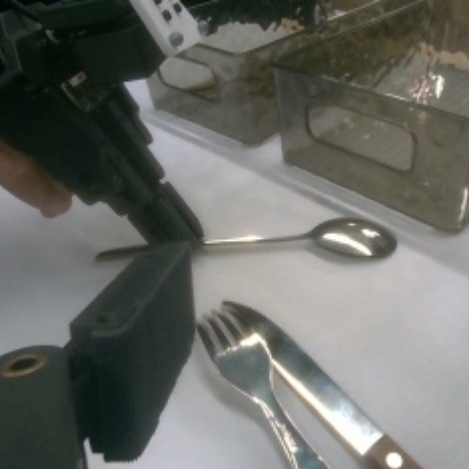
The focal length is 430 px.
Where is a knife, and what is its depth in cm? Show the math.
Position in the image: (312, 384)
Edges: (309, 406), (333, 381)
Apparent size = √((333 - 309)² + (406 - 381)²) = 35 px
True size ≈ 1.5 cm
Distance from the camera = focal length × true size / apparent size = 430 × 1.5 / 35 = 18.4 cm
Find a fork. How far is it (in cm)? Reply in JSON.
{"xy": [234, 346], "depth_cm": 19.5}
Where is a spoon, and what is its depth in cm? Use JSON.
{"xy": [350, 236], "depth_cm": 27.1}
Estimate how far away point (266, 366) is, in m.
0.190
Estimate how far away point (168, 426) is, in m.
0.187
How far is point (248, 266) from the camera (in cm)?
25.9
